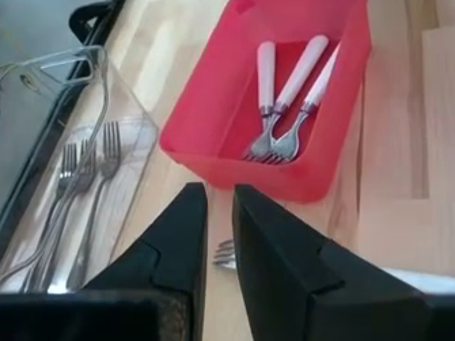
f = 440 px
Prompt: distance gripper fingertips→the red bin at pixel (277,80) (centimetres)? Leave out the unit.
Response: 31.9

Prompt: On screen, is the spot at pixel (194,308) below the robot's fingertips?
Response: yes

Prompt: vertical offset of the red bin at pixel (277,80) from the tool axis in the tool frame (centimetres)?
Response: 4.6 down

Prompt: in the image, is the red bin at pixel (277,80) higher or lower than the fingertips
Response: higher

